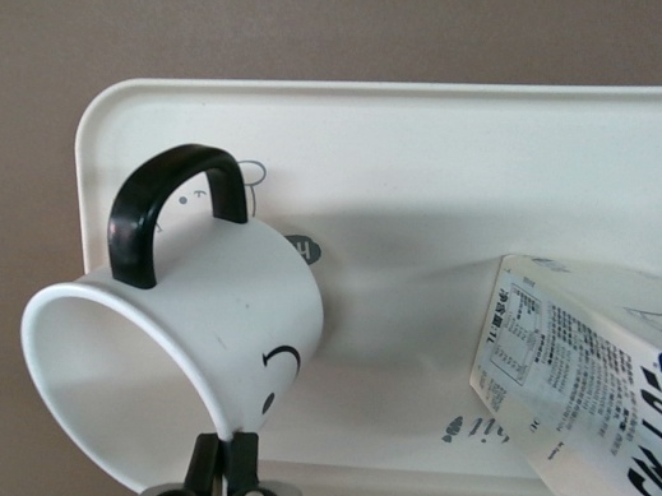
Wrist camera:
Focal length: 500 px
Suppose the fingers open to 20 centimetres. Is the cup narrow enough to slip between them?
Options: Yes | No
Yes
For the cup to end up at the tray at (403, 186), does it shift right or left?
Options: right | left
right
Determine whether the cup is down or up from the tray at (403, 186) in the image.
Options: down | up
down
